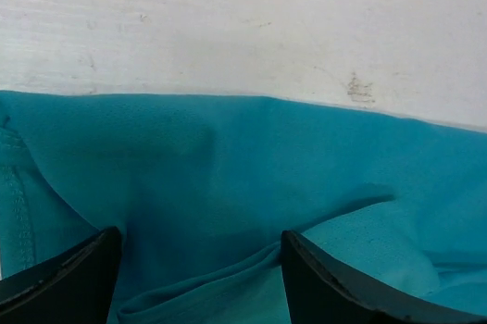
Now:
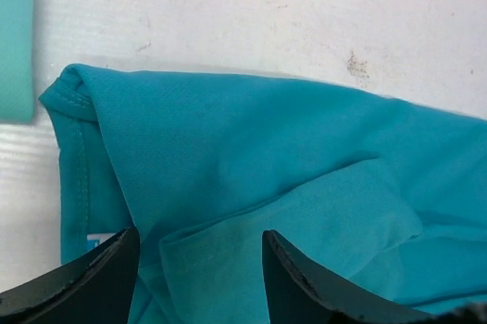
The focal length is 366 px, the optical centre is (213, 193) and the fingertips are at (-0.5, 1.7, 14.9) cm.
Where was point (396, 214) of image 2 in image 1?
[410, 267]
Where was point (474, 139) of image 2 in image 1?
out of view
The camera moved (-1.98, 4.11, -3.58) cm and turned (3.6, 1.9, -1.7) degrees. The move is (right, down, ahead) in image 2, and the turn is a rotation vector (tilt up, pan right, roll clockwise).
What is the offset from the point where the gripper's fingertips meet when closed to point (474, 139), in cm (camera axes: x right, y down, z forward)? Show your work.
Match in image 1: out of view, so can't triangulate
Depth by eye ≈ 25.3 cm
Right of the camera ≈ 18.3 cm
Down from the camera ≈ -3.8 cm
Offset = (right, down, depth) - fingertips = (18.3, -3.8, 25.3) - (-0.5, 1.7, 14.9) = (18.8, -5.5, 10.4) cm
Would the fingertips close on that exact spot? no
